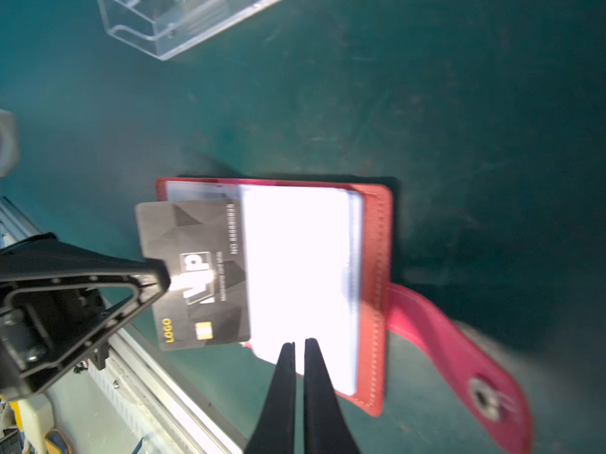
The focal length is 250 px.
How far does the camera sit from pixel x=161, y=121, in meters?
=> About 0.17 meters.
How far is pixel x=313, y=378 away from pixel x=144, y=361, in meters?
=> About 0.27 meters.
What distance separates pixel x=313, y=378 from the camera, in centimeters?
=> About 8 centimeters.
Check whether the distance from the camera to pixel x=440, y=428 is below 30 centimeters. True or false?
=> True.
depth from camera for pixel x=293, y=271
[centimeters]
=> About 13 centimeters.
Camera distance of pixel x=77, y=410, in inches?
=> About 16 inches.
